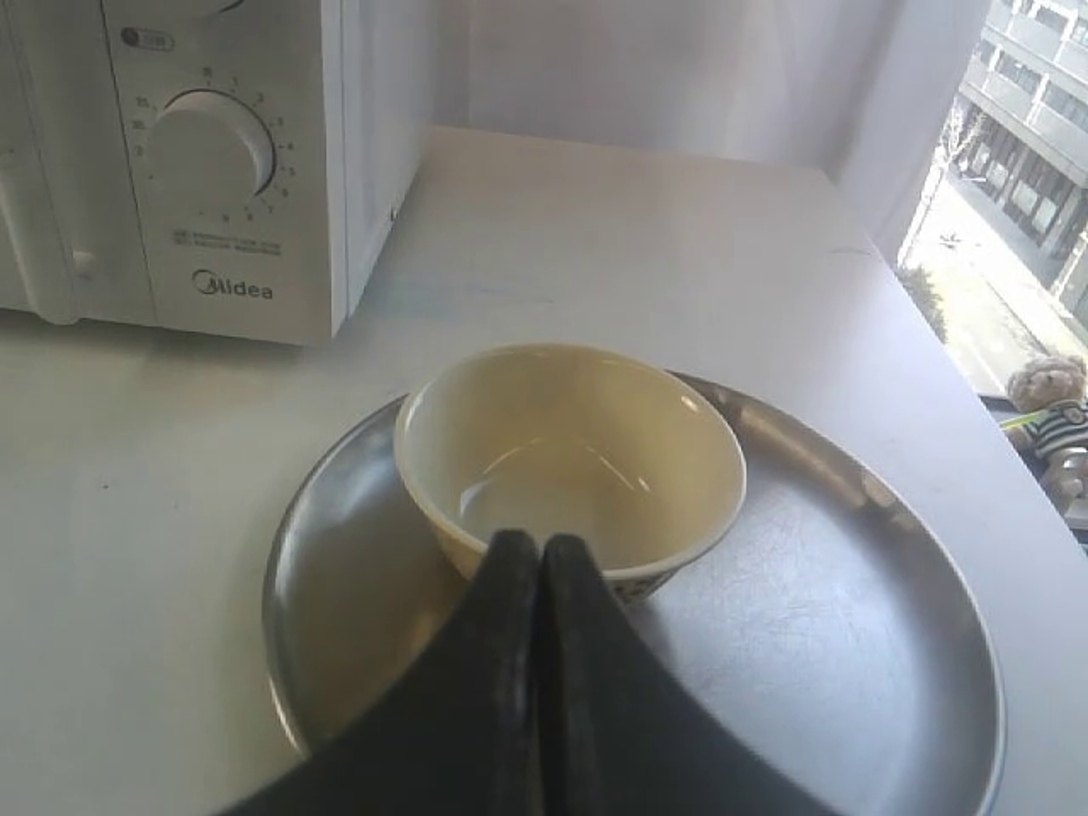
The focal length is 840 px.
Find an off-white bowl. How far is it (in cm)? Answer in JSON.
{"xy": [546, 441], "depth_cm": 37.5}
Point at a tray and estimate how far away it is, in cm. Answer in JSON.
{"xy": [828, 636], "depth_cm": 32.3}
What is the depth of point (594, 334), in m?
0.49
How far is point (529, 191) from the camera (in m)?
0.64
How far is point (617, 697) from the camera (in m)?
0.08
